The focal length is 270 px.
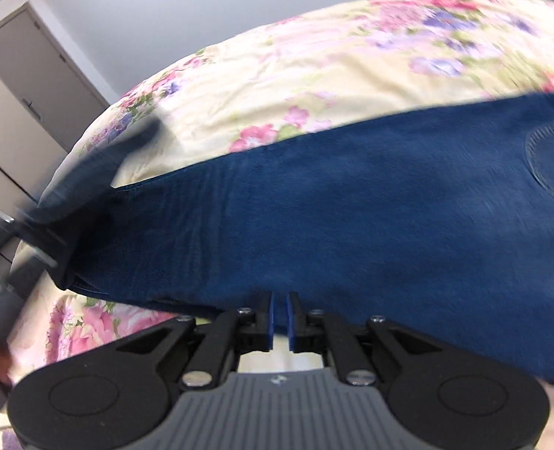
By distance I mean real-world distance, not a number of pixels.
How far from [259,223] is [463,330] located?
0.186 metres

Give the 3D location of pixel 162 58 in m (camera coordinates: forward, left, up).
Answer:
(1.926, 0.974, 1.429)

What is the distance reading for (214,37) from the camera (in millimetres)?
1705

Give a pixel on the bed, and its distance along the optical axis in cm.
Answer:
(320, 67), 37.3 cm

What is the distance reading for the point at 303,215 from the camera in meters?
0.237

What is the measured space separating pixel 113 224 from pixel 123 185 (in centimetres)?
8.9

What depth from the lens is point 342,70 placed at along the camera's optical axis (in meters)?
0.344

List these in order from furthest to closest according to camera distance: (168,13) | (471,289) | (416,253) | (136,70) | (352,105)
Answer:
(136,70)
(168,13)
(352,105)
(416,253)
(471,289)

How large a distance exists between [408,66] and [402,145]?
0.153 m

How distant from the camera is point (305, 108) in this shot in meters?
0.328

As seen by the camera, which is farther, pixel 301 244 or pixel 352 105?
pixel 352 105

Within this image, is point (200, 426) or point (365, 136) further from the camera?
point (365, 136)

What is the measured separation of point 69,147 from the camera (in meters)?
1.949

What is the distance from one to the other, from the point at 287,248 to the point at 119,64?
2809 millimetres

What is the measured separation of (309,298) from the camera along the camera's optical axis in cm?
19.5

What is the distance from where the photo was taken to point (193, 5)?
146.9 centimetres

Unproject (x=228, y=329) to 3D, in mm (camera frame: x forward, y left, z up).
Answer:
(82, 15, -32)

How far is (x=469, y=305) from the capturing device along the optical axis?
13.9 cm
